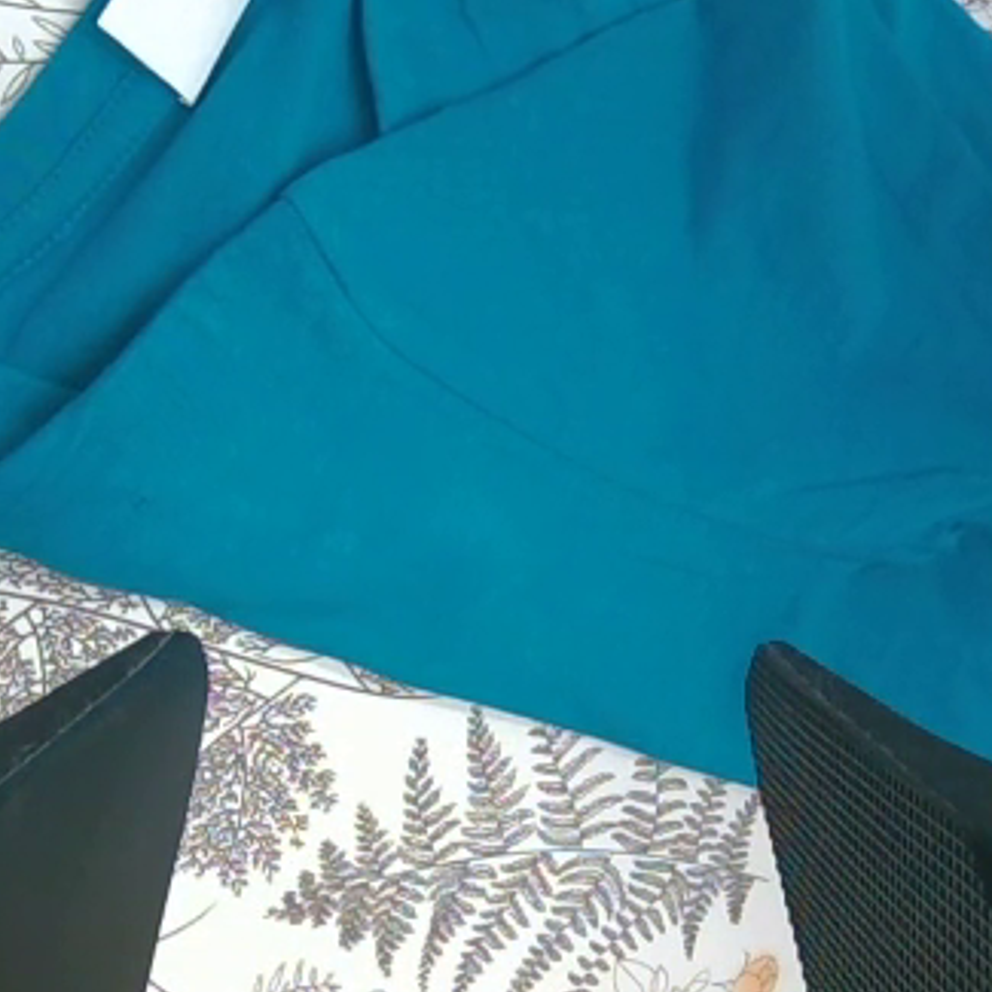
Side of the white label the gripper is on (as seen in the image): right
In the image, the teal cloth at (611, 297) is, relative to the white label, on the right.
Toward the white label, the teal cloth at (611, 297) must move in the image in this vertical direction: up.
